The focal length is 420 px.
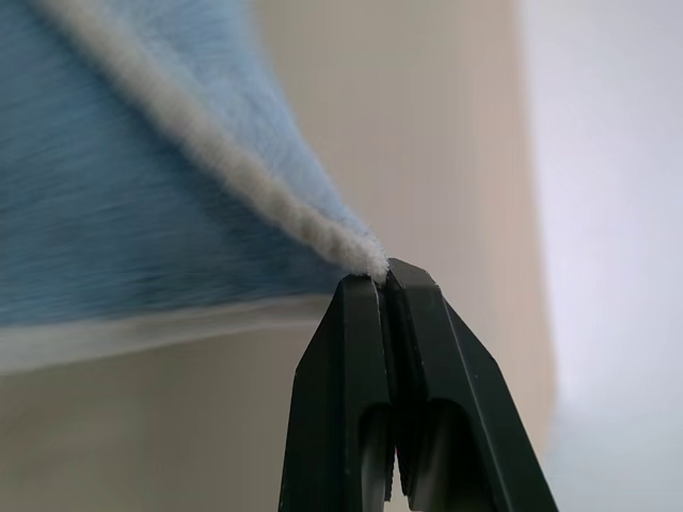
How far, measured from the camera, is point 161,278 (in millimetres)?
87

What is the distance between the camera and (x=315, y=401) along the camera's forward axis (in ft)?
0.199

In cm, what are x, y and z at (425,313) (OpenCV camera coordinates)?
(1.5, 1.0, 7.0)

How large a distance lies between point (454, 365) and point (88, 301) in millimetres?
69

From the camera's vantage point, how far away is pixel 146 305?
0.282 ft

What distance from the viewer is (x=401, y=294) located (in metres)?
0.074

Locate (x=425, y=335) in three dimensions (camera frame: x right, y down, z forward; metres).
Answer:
(0.014, 0.013, 0.066)

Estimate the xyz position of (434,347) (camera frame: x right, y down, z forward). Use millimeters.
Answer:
(15, 14, 65)

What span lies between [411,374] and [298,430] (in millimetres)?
18

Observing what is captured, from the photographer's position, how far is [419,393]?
0.060 meters

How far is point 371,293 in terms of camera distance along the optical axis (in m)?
0.076

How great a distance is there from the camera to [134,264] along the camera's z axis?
8.5 centimetres

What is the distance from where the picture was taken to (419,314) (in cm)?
7.0

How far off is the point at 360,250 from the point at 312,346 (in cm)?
2.3

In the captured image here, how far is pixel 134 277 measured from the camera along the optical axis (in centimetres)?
8.5
